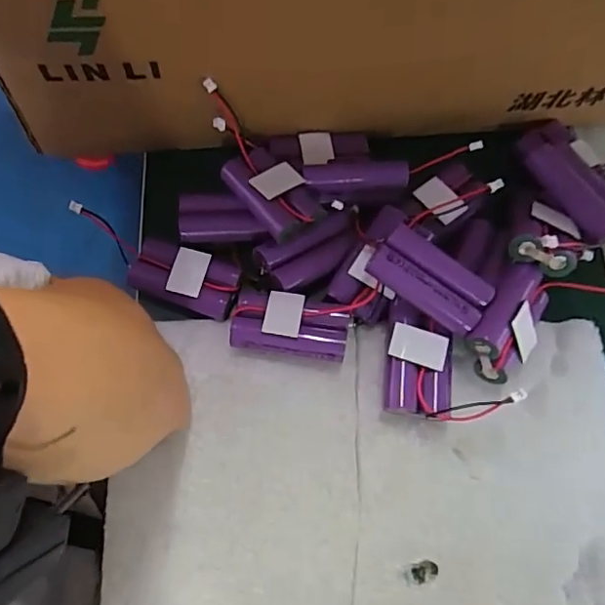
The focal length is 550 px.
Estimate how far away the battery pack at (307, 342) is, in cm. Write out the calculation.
Opposite edges: (231, 317), (348, 332)
Physical size ≈ 6.9 cm
Size in pixels = sqrt((348 - 231)^2 + (332 - 317)^2) = 118 px
Distance = focal length * physical size / size in pixels = 550 * 6.9 / 118 = 32.2 cm
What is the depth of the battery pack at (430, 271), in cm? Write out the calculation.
Opposite edges: (368, 229), (479, 321)
Physical size ≈ 8.0 cm
Size in pixels = sqrt((479 - 368)^2 + (321 - 229)^2) = 144 px
Distance = focal length * physical size / size in pixels = 550 * 8.0 / 144 = 30.6 cm
